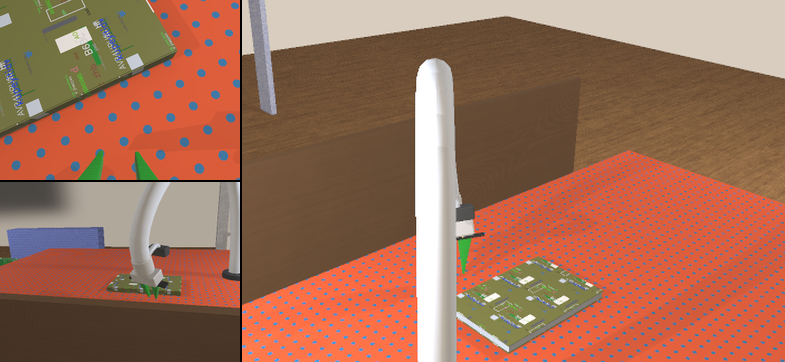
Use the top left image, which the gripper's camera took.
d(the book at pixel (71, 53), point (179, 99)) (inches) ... 4
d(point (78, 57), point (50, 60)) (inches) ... 1
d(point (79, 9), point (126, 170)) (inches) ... 5
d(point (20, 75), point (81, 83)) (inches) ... 2
